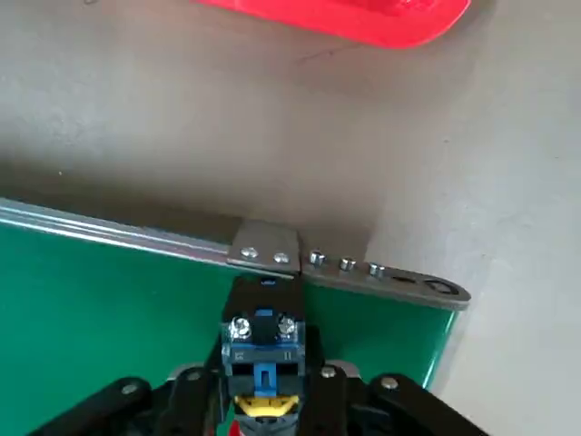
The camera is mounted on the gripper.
The range from the camera to the spot at (398, 362) is 16.9 centimetres.
Going straight from the spot at (365, 58) to the spot at (408, 59) covers 2.5 centimetres.
Of the spot at (408, 59) and the spot at (398, 298), the camera is farther from the spot at (408, 59).
The distance from the camera to the spot at (508, 20) is 19.1 centimetres.
For the spot at (365, 58) versus the spot at (413, 255), the deeper object is the spot at (413, 255).
